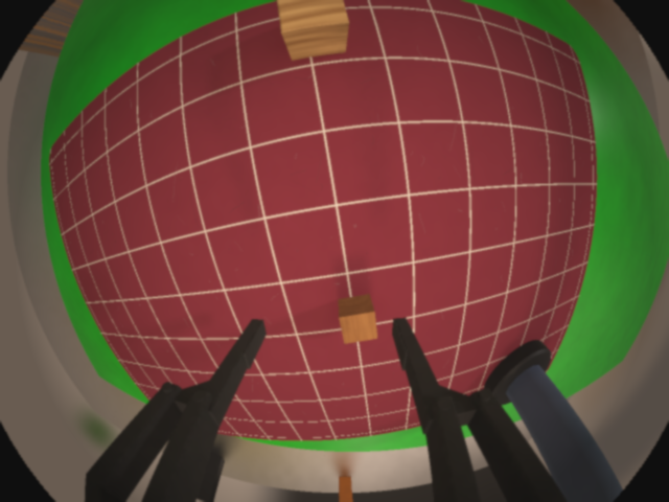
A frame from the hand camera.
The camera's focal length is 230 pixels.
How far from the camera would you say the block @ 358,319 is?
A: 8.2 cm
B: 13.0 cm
B
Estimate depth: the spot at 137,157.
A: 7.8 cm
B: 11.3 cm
B
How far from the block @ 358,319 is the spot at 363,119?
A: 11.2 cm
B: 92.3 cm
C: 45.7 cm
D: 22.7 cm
A
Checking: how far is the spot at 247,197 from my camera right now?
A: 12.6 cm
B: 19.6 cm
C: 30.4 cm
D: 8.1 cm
A
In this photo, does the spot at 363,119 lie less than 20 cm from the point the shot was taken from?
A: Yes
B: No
A
